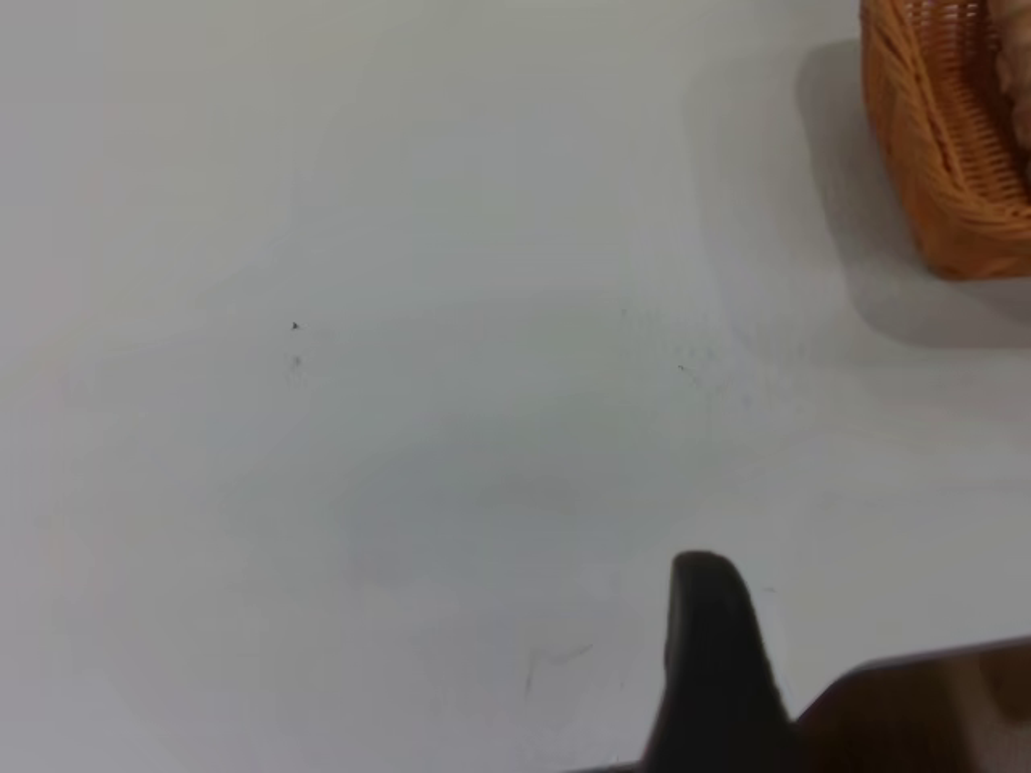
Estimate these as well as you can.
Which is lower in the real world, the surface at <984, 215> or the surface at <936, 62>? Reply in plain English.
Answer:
The surface at <936, 62> is lower.
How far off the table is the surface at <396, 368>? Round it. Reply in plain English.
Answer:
It's 0 cm up.
